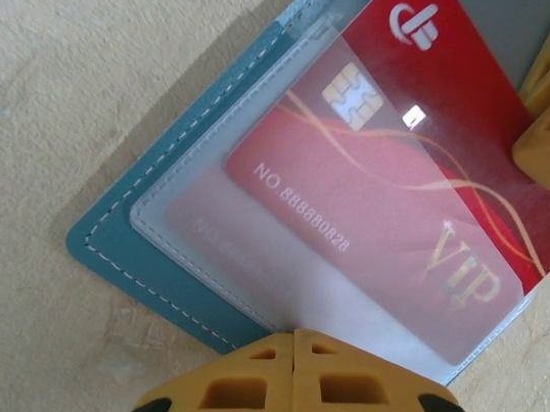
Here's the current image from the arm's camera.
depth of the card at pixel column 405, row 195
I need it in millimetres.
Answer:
Approximately 85 millimetres.
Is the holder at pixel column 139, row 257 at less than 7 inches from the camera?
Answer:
Yes.
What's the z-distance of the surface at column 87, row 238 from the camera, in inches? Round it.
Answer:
Approximately 3 inches.
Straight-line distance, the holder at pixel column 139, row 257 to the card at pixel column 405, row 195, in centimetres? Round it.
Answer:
Approximately 6 centimetres.
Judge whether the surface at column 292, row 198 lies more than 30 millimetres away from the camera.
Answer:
Yes.
